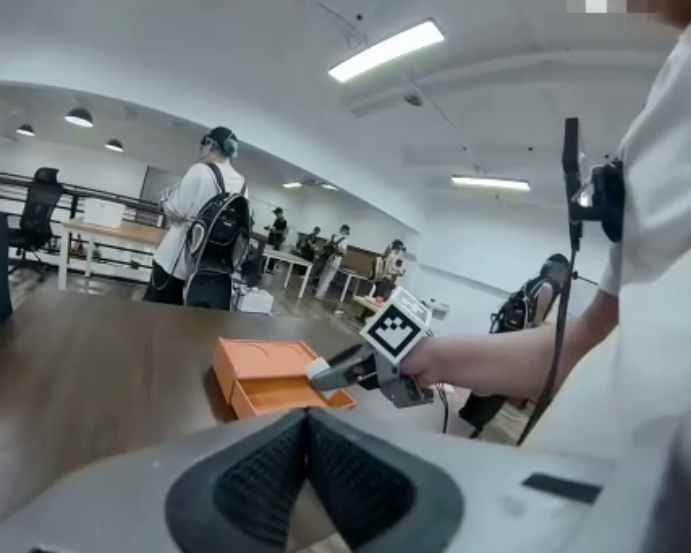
- Is it the case that the box at pixel x=271, y=375 is closer to the camera than the spot at pixel x=80, y=204?
- yes
- What's the range from the camera to the spot at pixel x=345, y=67?
- 6.4 feet
- How much more remote from the camera is the spot at pixel x=462, y=306 than the spot at pixel x=107, y=283?
- 9.1 feet
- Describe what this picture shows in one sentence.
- A person uses a hand-held gripper with a black-and-white marker cube at an orange box on a table, while several other people stand around a large white room with desks and ceiling lights.
- Please give distance of the box at pixel x=271, y=375 from the spot at pixel x=107, y=283.
- 9.7 feet
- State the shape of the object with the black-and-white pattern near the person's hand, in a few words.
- A cube.
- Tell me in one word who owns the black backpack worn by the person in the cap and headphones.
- Unknown
